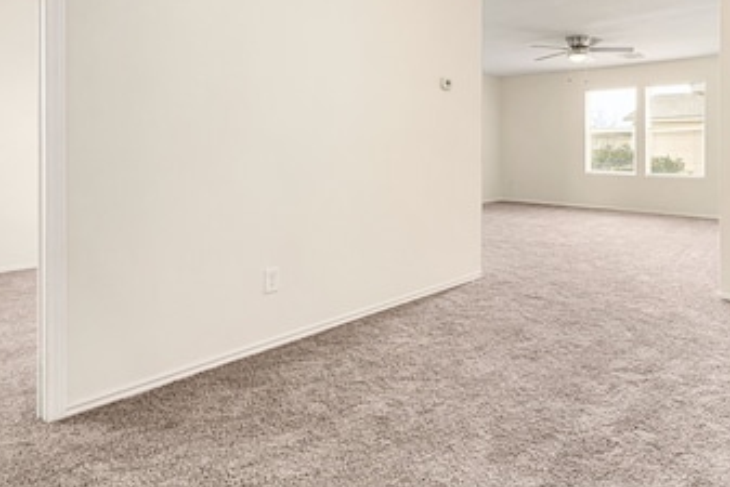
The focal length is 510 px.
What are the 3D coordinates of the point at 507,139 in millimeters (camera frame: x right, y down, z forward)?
(2984, -2156, 9761)

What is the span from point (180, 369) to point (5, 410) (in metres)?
0.67

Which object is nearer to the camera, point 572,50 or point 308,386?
point 308,386

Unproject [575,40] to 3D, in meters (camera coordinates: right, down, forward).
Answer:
(2.74, -2.64, 5.83)

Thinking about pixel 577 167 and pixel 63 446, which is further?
pixel 577 167

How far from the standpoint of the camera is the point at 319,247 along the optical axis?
3305mm

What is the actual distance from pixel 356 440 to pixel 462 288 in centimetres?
219

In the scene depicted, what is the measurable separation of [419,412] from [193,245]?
4.54 feet

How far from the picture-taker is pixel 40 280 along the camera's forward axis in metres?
2.42

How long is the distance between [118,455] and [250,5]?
214cm

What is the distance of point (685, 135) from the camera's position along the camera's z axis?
7.30 m

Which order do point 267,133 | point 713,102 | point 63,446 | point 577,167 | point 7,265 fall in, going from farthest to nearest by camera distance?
point 577,167 > point 713,102 > point 7,265 > point 267,133 > point 63,446

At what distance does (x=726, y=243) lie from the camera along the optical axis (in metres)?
3.41

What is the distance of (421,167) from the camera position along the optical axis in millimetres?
3831

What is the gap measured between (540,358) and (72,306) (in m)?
2.23

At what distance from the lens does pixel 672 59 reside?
709 cm

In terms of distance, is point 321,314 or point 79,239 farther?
point 321,314

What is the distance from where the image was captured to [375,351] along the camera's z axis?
3005 mm

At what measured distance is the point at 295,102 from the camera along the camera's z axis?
9.95 feet

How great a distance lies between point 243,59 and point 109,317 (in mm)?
1398

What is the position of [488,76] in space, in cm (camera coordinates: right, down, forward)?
(250, -334, 935)

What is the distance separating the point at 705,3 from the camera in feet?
13.9

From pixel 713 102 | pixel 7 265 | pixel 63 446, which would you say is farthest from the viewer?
pixel 713 102
